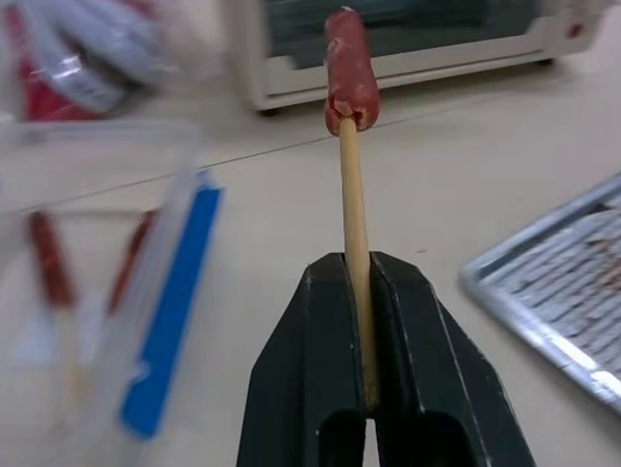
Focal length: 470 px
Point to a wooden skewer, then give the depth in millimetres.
[354, 250], 93 millimetres

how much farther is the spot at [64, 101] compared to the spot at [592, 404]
Approximately 160 millimetres

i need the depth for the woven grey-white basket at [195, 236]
I don't see any woven grey-white basket in this image.

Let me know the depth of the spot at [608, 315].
Approximately 239 millimetres

